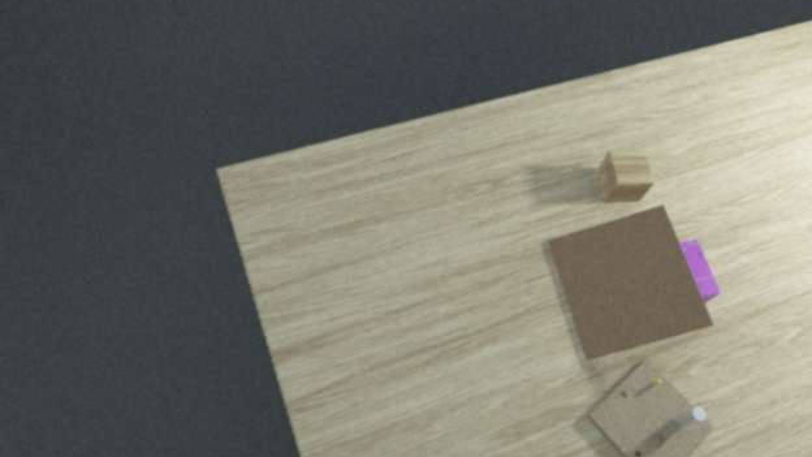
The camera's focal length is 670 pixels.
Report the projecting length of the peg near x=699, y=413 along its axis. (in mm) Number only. 42
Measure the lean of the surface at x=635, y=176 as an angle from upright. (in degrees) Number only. 89
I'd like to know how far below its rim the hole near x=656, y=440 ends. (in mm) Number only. 4
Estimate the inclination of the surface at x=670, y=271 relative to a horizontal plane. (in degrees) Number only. 25
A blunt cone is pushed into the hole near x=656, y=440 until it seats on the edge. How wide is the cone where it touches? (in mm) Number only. 13
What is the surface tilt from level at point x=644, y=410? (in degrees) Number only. 0
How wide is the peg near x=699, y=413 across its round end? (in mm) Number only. 12
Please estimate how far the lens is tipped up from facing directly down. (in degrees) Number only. 27
